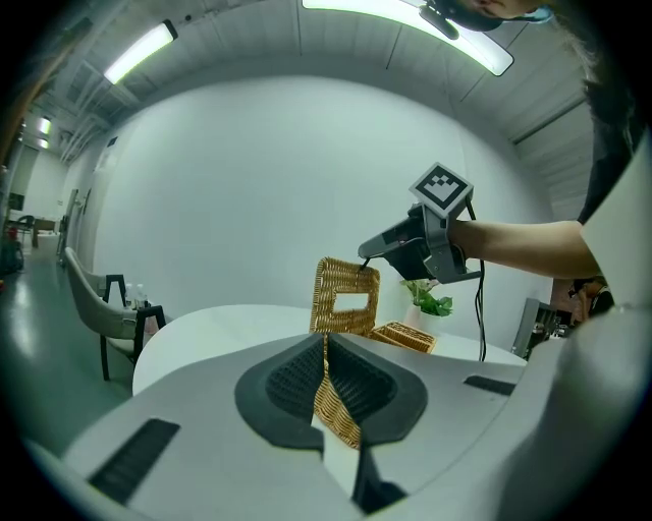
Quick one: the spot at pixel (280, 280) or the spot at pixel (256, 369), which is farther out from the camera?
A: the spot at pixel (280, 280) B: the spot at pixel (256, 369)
A

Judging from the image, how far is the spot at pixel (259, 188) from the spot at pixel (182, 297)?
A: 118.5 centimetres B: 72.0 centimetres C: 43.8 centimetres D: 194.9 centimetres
B

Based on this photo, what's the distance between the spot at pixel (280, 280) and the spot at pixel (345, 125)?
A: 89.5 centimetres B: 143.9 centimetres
A

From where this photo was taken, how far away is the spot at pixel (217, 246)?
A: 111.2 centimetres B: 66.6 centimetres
B

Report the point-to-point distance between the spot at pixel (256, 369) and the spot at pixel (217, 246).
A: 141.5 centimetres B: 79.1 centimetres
B

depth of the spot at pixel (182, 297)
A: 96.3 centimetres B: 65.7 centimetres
B

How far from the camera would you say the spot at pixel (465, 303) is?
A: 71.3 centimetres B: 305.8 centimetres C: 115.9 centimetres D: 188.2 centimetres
A

